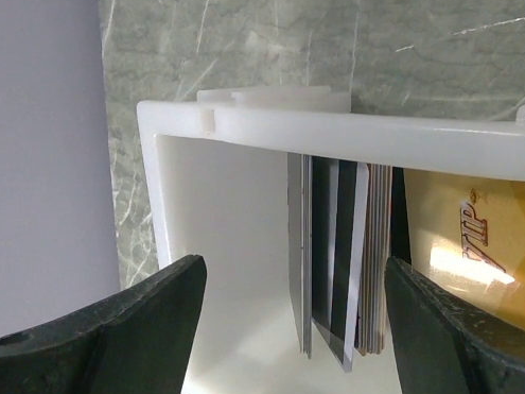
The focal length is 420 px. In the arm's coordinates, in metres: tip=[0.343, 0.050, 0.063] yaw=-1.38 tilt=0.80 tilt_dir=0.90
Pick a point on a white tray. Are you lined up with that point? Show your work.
White tray: pixel (397, 134)
Where the gripper would land if lowered straight down: (322, 263)
Offset right in the image ≈ 0.041 m
Offset up in the image ≈ 0.052 m
Image right, in the arm's axes = (cos(yaw), sin(yaw)) = (cos(-1.38), sin(-1.38)) = (0.190, -0.982)
Image up, in the arm's axes = (-sin(yaw), cos(yaw)) = (0.982, 0.190)
Move = offset right · image right + offset up · image up = 0.041 · (0.190, -0.982) + 0.052 · (0.982, 0.190) = (0.059, -0.030) m
New position = tip + move = (0.343, 0.050) + (0.059, -0.030) = (0.402, 0.020) m
Length of the move = √(0.059² + (-0.030)²) = 0.066 m
Lined up (within 0.02 m)? 0.066 ≥ 0.02, so no
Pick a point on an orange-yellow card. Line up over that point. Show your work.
Orange-yellow card: pixel (503, 261)
Where the gripper would land if lowered straight down: (322, 263)
Offset right in the image ≈ 0.057 m
Offset up in the image ≈ 0.006 m
Image right, in the arm's axes = (cos(yaw), sin(yaw)) = (cos(-1.38), sin(-1.38)) = (0.190, -0.982)
Image up, in the arm's axes = (-sin(yaw), cos(yaw)) = (0.982, 0.190)
Move = offset right · image right + offset up · image up = 0.057 · (0.190, -0.982) + 0.006 · (0.982, 0.190) = (0.017, -0.055) m
New position = tip + move = (0.343, 0.050) + (0.017, -0.055) = (0.360, -0.005) m
Length of the move = √(0.017² + (-0.055)²) = 0.058 m
Lined up before moving (within 0.02 m)? 0.058 ≥ 0.02, so no
